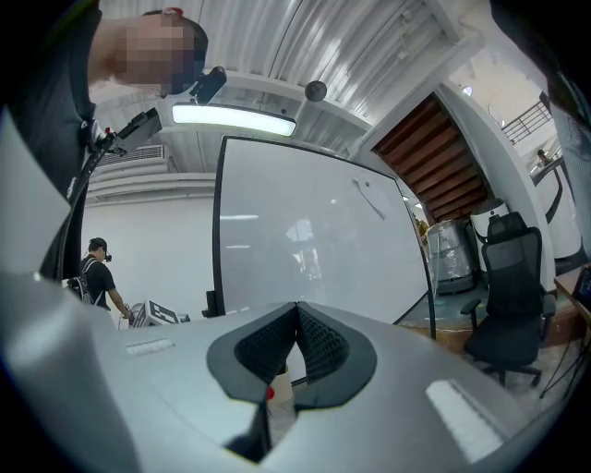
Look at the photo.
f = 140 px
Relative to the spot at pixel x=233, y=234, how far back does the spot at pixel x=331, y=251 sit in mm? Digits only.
119

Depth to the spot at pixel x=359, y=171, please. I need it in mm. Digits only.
757

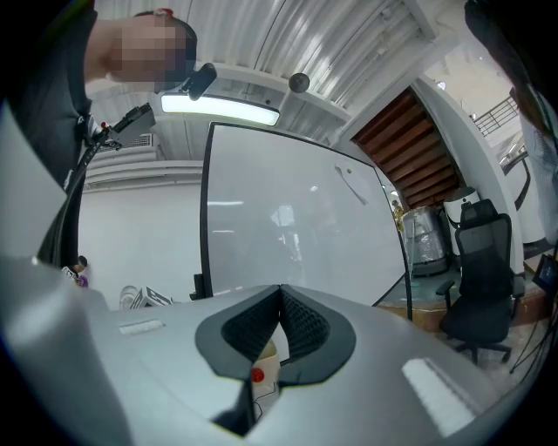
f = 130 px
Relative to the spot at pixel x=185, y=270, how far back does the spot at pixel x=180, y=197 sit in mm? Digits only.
277

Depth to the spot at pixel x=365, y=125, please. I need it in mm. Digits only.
1516

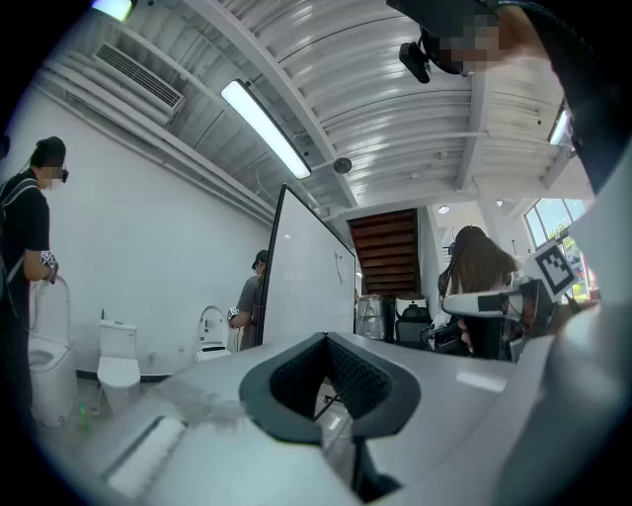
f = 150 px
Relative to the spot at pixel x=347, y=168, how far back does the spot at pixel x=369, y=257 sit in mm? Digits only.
1676

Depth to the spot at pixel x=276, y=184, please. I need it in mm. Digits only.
2208

